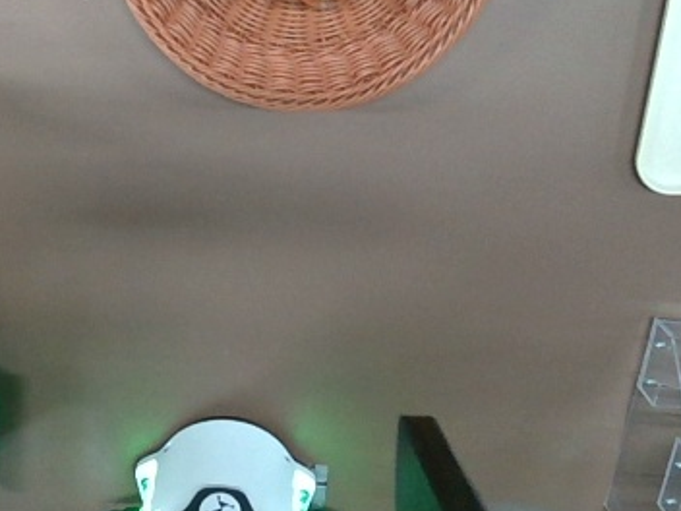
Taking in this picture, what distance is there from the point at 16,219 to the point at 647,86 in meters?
0.56

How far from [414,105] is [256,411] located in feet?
1.16

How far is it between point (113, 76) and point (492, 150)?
0.33m

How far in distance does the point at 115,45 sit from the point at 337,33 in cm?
18.7

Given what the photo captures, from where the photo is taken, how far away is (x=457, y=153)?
667 mm

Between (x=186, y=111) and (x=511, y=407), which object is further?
(x=511, y=407)

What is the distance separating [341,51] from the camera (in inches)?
23.42

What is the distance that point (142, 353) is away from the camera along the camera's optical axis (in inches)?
29.14

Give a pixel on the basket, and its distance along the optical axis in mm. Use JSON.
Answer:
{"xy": [194, 39], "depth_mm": 567}

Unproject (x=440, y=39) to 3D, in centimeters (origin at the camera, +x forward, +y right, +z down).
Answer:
(56.8, 7.4, -16.3)

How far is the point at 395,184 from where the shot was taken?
0.68 metres

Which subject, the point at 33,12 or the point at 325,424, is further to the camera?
the point at 325,424

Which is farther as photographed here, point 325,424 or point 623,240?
point 325,424

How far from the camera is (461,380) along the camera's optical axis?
77.4cm

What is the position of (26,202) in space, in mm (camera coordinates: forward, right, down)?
(660, -290, -48)

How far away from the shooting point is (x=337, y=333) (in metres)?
0.74

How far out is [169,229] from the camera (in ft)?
2.24

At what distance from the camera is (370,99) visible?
57.9cm
